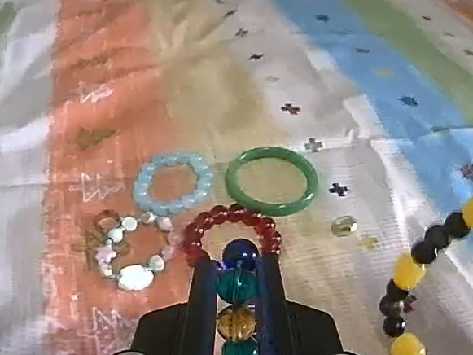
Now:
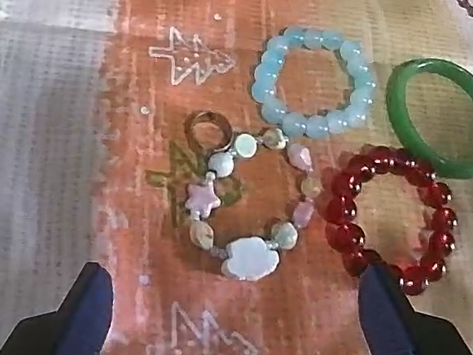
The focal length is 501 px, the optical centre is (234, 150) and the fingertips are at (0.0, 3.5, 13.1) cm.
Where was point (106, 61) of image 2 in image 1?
[44, 197]
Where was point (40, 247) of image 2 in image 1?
[14, 288]
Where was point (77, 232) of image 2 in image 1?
[34, 278]
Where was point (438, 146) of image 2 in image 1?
[267, 199]
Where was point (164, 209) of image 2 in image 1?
[83, 262]
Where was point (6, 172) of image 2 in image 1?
out of view
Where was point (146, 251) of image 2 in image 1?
[74, 283]
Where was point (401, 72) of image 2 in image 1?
[234, 164]
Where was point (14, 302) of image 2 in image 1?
[1, 315]
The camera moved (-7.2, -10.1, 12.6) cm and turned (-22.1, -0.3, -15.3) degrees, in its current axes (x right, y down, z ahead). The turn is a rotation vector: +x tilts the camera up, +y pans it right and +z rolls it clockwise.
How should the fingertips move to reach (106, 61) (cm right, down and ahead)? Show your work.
In image 1: (44, 197)
Lens distortion: noticeable, but triangulation still works here
Without the rotation = (44, 197) rotated by (22.1, 0.3, 15.3) degrees = (57, -54)
Shift in y = -54 - 61 = -115 px
Pixels from centre = -54 - 150 = -204 px
Depth = (focal length * move down - pixels from centre * move ahead) / shift = (501 * (-10.1) - (-204) * 12.6) / (-115) = (-5060.1 - (-2570.4)) / (-115) = -2489.7 / (-115) = 21.6 cm
Right of the camera: about -5.8 cm
Down from the camera: about -4.0 cm
Offset = (right, down, depth) - fingertips = (-5.8, -4.0, 21.6) - (0.0, 3.5, 13.1) = (-5.8, -7.5, 8.5) cm
Between the fingers? no
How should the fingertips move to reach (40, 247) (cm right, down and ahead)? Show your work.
In image 1: (14, 288)
Lens distortion: noticeable, but triangulation still works here
Without the rotation = (14, 288) rotated by (22.1, 0.3, 15.3) degrees = (16, 31)
Shift in y = 31 - 247 = -216 px
Pixels from centre = 31 - 150 = -119 px
Depth = (focal length * move down - pixels from centre * move ahead) / shift = (501 * (-10.1) - (-119) * 12.6) / (-216) = (-5060.1 - (-1499.4)) / (-216) = -3560.7 / (-216) = 16.5 cm
Right of the camera: about -6.9 cm
Down from the camera: about 3.4 cm
Offset = (right, down, depth) - fingertips = (-6.9, 3.4, 16.5) - (0.0, 3.5, 13.1) = (-6.9, -0.1, 3.4) cm
Between the fingers? no
